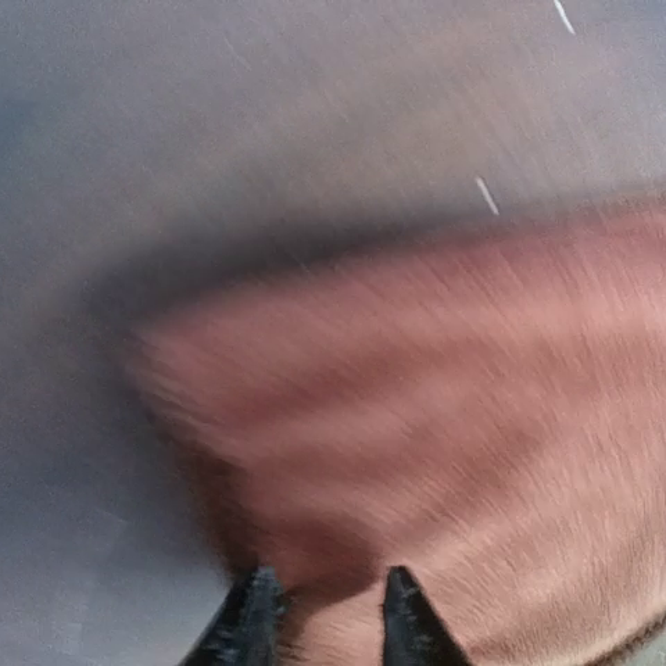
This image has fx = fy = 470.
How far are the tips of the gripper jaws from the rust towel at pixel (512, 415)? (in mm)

64 millimeters

